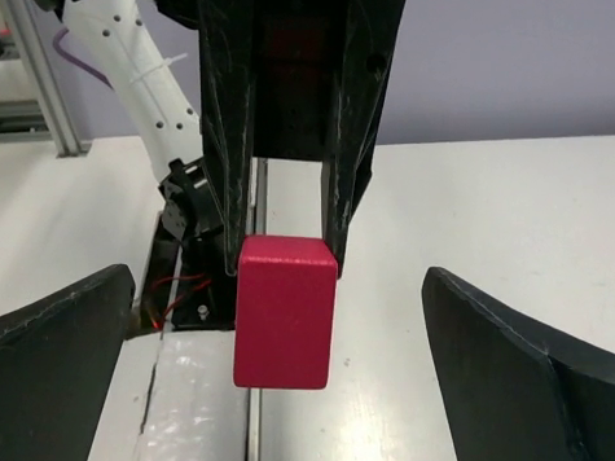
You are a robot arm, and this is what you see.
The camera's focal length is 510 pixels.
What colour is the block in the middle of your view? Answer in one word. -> Red
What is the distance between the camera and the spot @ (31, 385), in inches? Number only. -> 3.7
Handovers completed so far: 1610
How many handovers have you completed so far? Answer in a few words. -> 1610 handovers
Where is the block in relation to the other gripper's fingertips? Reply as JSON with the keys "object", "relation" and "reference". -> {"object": "block", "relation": "between", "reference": "the other gripper's fingertips"}
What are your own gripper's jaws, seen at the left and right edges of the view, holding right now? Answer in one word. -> Nothing
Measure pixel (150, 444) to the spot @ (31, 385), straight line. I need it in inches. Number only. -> 15.4
